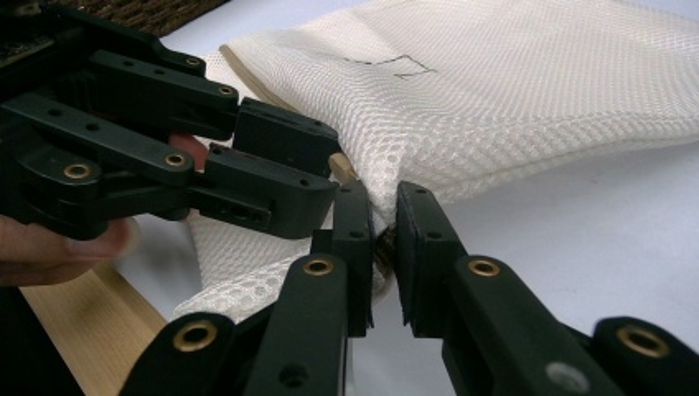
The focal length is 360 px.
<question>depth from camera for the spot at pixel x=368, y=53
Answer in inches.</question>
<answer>11.2 inches.</answer>
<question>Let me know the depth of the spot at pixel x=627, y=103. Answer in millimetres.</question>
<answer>211 millimetres.</answer>
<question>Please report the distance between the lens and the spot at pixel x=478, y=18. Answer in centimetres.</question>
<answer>30.0 centimetres.</answer>
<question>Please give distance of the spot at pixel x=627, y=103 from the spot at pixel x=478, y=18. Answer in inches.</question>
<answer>5.6 inches.</answer>
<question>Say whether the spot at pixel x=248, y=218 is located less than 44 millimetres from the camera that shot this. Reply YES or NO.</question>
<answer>NO.</answer>
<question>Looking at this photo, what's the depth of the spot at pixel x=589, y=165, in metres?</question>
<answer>0.190 metres.</answer>
